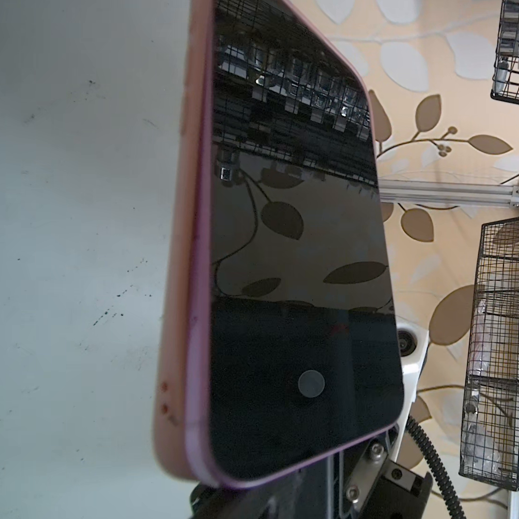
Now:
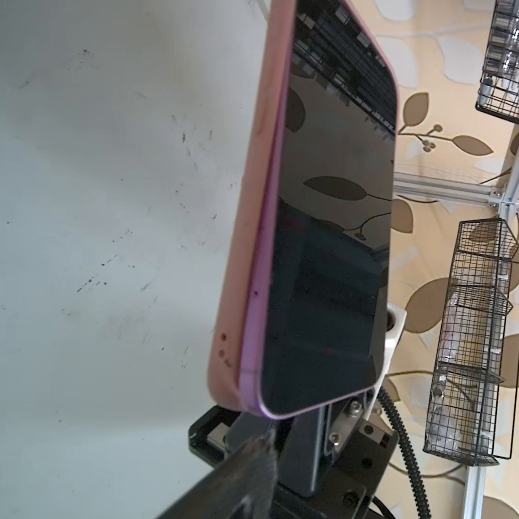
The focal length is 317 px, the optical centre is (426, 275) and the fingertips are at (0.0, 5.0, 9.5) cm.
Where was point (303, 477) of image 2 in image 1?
out of view
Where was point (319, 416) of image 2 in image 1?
[328, 473]
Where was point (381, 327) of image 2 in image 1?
[394, 356]
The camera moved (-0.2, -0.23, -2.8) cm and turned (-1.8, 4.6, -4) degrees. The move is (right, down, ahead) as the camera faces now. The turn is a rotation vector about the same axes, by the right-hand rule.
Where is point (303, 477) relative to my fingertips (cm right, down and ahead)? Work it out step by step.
In image 1: out of view, so can't triangulate
Depth by eye ≈ 15.5 cm
Right of the camera ≈ -6.1 cm
Down from the camera ≈ 9.3 cm
From the fingertips = (right, down, depth) − fingertips = (-6.1, 9.3, 15.5) − (0.0, 5.0, 9.5) = (-6.1, 4.3, 6.0) cm
Would closing now pinch that exact spot? no
